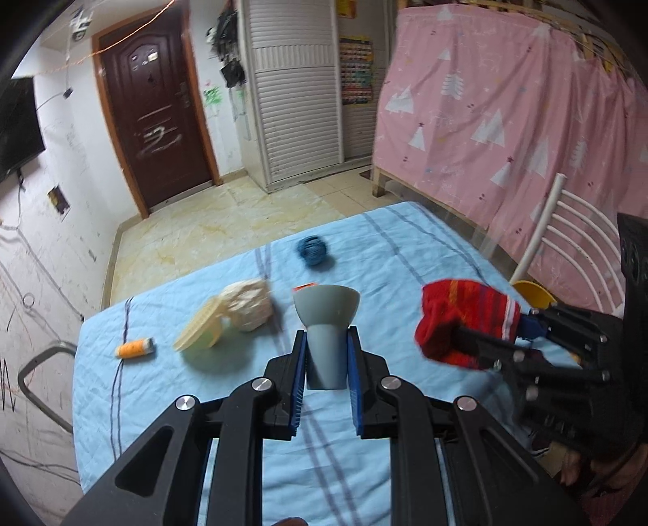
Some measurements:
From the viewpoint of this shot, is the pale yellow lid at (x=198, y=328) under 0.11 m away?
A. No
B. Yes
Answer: A
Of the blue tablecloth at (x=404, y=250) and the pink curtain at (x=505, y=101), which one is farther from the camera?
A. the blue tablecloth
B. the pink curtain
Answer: B
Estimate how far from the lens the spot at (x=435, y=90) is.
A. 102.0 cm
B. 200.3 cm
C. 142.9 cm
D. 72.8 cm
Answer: A
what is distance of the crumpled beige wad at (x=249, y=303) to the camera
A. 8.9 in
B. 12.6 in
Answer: A
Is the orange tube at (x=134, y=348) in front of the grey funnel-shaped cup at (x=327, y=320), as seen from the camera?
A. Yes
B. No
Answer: B
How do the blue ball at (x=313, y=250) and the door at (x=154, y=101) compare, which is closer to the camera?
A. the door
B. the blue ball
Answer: B
